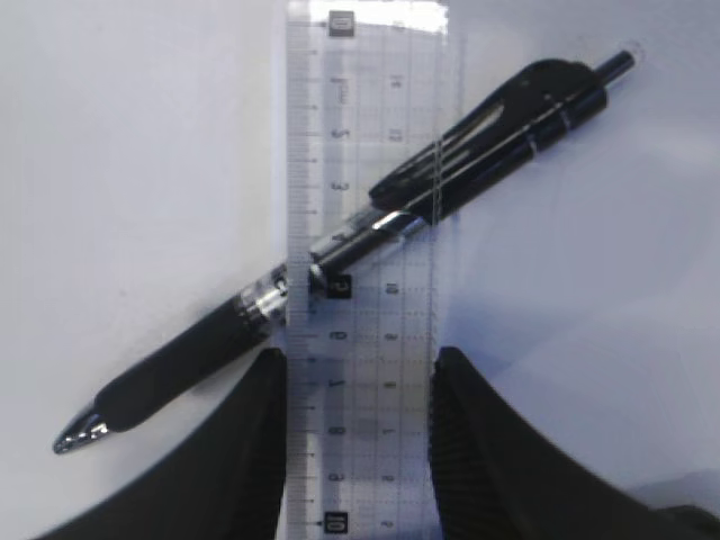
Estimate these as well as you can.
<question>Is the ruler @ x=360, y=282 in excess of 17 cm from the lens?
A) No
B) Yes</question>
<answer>A) No</answer>
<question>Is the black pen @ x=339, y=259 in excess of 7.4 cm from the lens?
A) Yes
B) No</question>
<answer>A) Yes</answer>
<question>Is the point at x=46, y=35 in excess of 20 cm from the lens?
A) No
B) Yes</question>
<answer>A) No</answer>
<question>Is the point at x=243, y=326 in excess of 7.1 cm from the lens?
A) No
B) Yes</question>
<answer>B) Yes</answer>
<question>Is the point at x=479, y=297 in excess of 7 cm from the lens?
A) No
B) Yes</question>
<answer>B) Yes</answer>
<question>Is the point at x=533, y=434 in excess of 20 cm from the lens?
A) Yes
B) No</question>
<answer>B) No</answer>
